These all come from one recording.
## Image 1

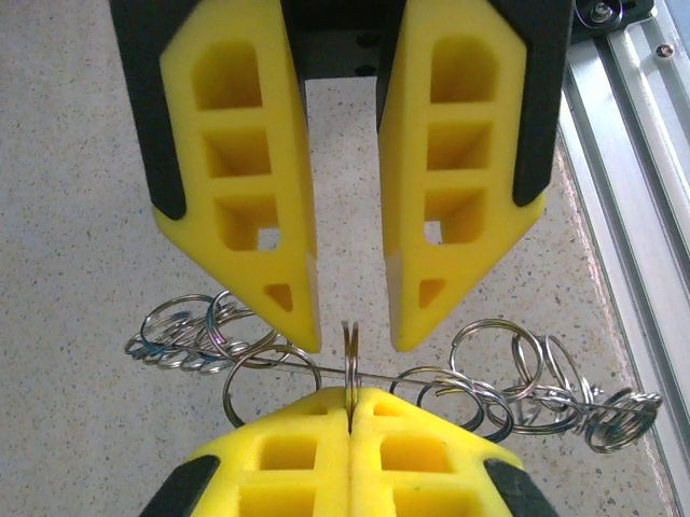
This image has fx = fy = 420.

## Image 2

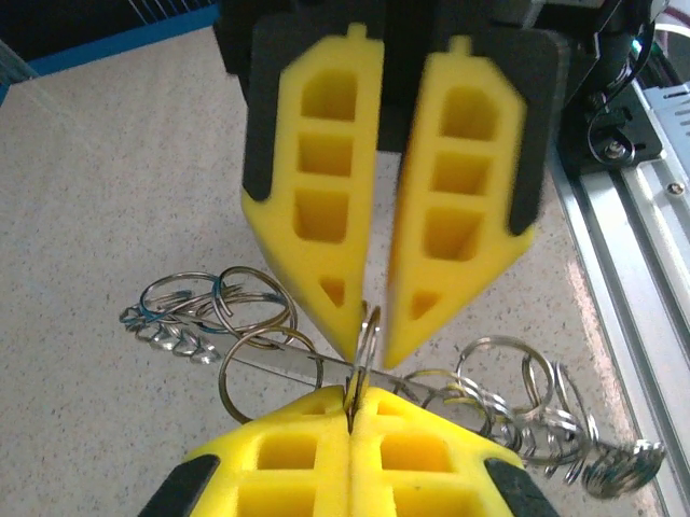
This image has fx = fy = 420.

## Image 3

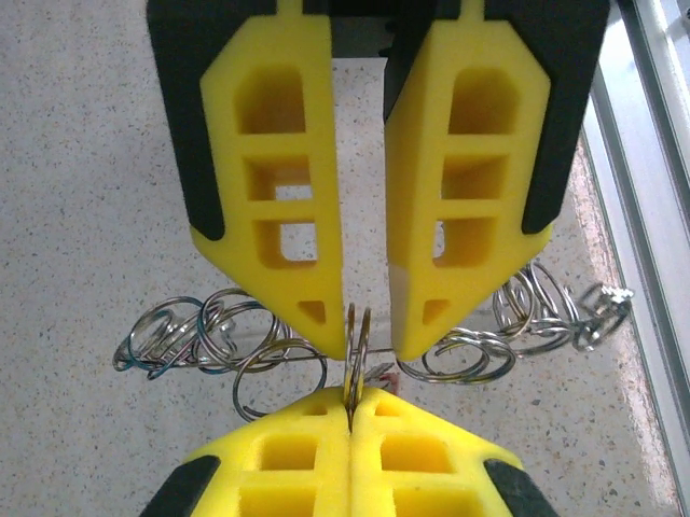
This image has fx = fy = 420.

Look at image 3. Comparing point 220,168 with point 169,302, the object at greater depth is point 169,302.
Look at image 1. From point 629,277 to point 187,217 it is 287 mm.
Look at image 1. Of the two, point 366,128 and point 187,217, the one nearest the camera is point 187,217.
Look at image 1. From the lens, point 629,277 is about 267 mm away.
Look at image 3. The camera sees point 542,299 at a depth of 256 mm.
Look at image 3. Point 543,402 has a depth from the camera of 257 mm.
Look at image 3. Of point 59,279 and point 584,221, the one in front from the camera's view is point 584,221.
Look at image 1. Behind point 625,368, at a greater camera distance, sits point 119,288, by 120 mm.
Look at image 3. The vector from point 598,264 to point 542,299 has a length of 43 mm.
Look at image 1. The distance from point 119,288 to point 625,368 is 398 mm.
